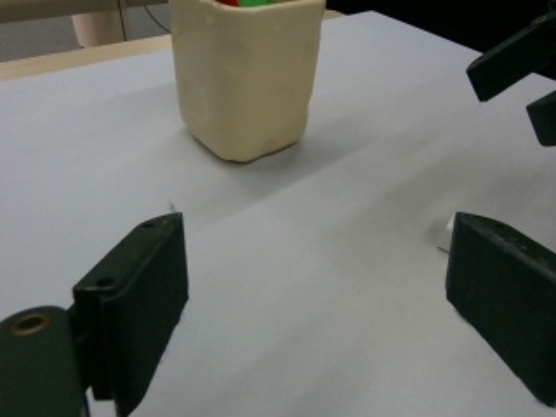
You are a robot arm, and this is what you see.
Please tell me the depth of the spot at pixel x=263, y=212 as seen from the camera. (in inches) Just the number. 10.0
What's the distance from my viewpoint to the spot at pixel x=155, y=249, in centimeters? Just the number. 7.9
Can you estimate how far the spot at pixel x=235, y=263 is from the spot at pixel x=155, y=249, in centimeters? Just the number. 14.2
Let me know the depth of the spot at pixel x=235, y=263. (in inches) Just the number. 8.6
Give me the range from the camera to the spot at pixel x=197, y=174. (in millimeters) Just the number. 276
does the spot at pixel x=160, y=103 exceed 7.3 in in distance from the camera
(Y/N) Y
